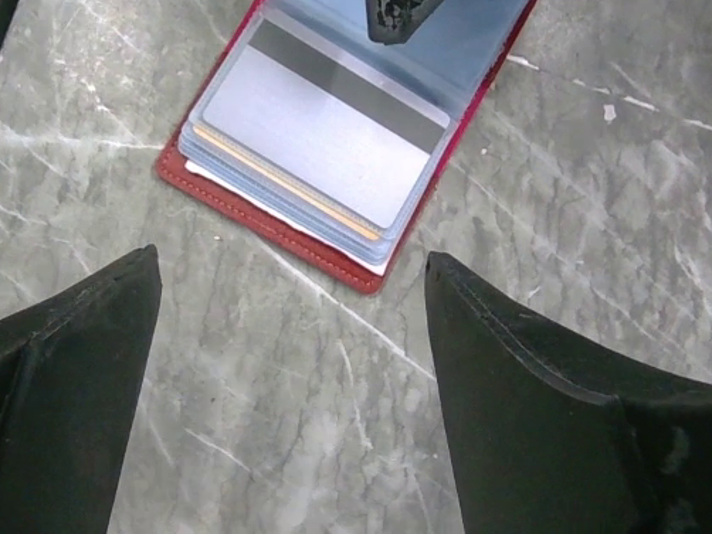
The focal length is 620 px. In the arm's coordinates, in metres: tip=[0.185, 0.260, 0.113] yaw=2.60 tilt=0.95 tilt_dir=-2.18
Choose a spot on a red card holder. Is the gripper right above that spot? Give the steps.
Red card holder: at (324, 257)
Spot straight below the gripper: (275, 255)
Error right in the picture ~ 0.020 m
Error up in the picture ~ 0.000 m
Picture right, in the arm's axes = (cos(yaw), sin(yaw)) = (cos(2.60), sin(2.60)) = (-0.857, 0.516)
Picture up, in the arm's axes = (-sin(yaw), cos(yaw)) = (-0.516, -0.857)
Move = error right * picture right + error up * picture up = 0.020 * (-0.857, 0.516) + 0.000 * (-0.516, -0.857) = (-0.017, 0.010) m
Target = tip + move = (0.185, 0.260) + (-0.017, 0.010) = (0.168, 0.270) m
Distance to move = sqrt((-0.017)**2 + 0.010**2) = 0.01972 m
Lined up (within 0.02 m)? 0.01972 < 0.02, so yes
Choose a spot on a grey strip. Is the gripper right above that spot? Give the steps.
Grey strip: at (273, 41)
Spot straight below the gripper: (275, 255)
Error right in the picture ~ -0.001 m
Error up in the picture ~ 0.086 m
Picture right, in the arm's axes = (cos(yaw), sin(yaw)) = (cos(2.60), sin(2.60)) = (-0.857, 0.516)
Picture up, in the arm's axes = (-sin(yaw), cos(yaw)) = (-0.516, -0.857)
Move = error right * picture right + error up * picture up = -0.001 * (-0.857, 0.516) + 0.086 * (-0.516, -0.857) = (-0.044, -0.074) m
Target = tip + move = (0.185, 0.260) + (-0.044, -0.074) = (0.141, 0.186) m
Distance to move = sqrt((-0.044)**2 + (-0.074)**2) = 0.086 m
Lined up (within 0.02 m)? 0.086 >= 0.02, so no
